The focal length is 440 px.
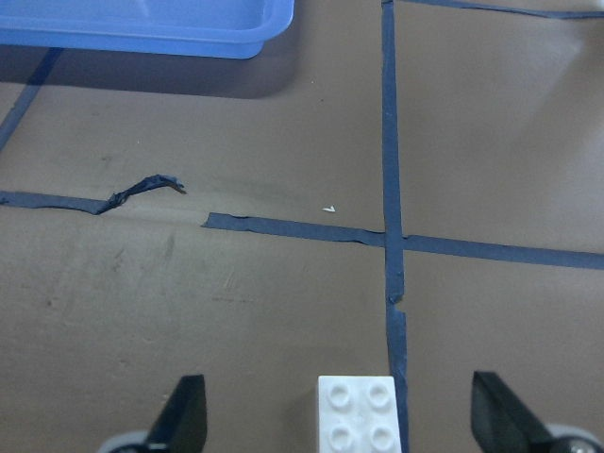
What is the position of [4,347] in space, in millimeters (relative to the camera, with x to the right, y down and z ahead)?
(-140, 57, 199)

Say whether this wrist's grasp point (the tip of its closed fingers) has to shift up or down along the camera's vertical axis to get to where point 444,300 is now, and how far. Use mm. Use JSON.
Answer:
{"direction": "up", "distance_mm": 20}

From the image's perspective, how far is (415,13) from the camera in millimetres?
365

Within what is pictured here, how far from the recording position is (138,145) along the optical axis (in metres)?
0.269

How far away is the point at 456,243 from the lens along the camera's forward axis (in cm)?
24.4

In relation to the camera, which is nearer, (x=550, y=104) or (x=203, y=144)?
(x=203, y=144)

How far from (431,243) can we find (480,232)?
31mm

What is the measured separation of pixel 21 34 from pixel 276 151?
18.4 centimetres

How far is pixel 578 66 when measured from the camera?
0.338 m

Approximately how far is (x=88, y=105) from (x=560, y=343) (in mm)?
310

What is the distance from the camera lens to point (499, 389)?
13.1 centimetres

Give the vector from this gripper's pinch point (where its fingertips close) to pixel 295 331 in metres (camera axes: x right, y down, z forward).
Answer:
(-0.017, -0.008, 0.052)

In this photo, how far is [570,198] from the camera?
26.6 centimetres

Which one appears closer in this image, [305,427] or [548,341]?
[305,427]

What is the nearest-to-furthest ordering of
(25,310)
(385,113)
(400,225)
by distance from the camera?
(25,310) < (400,225) < (385,113)

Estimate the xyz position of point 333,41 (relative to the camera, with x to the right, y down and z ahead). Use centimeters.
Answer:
(2.0, -14.2, 33.8)

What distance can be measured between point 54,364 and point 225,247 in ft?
0.311

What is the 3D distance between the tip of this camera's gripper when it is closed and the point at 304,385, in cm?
4.3

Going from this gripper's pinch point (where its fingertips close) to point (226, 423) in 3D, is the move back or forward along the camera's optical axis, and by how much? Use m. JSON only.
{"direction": "forward", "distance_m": 0.028}

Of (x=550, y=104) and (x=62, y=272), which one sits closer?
(x=62, y=272)

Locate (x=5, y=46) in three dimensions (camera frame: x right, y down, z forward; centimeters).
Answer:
(-21.7, -12.7, 31.0)

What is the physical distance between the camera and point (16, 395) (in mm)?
188

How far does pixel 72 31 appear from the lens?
0.907ft

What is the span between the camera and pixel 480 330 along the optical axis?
21.7 centimetres

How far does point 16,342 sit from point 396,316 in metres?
0.181

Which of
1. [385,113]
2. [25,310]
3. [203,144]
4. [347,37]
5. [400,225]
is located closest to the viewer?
[25,310]

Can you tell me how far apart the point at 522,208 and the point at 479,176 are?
31 millimetres
